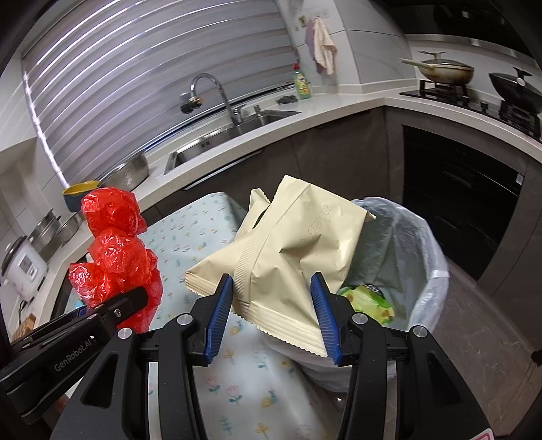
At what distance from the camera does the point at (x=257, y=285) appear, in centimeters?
11.4
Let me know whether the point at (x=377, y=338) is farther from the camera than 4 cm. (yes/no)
Yes
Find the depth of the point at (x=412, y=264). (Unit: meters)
0.278
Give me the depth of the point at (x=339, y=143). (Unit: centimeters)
76.5
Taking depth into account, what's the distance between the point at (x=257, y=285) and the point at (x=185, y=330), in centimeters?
5.2
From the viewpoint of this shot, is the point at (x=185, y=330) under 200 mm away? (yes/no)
Yes
